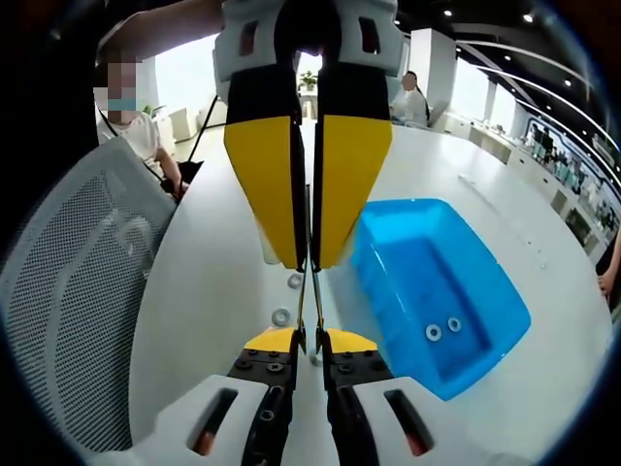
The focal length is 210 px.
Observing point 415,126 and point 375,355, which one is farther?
point 415,126

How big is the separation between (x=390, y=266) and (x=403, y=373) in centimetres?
10.7

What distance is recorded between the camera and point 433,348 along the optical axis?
0.128 m

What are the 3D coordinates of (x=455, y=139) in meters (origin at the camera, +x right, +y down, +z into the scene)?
(0.677, -0.466, 0.715)

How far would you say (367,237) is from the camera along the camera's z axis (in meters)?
0.152

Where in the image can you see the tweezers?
(318, 295)

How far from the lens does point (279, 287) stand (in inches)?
6.95

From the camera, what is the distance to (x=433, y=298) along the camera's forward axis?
0.163m

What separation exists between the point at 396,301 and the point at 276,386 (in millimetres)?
91

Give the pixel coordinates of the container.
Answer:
(407, 267)

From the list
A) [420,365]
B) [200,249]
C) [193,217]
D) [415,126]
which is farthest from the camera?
[415,126]

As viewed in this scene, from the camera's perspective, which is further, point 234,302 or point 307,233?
point 234,302

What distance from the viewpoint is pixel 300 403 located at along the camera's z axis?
106 mm

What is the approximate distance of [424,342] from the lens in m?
0.133

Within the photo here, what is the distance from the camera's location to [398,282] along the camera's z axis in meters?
0.179

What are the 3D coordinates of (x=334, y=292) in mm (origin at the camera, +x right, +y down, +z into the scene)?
(19, 48, 173)

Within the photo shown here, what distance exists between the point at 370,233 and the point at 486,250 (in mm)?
120

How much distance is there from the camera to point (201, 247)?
21.0cm

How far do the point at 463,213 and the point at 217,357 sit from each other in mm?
376
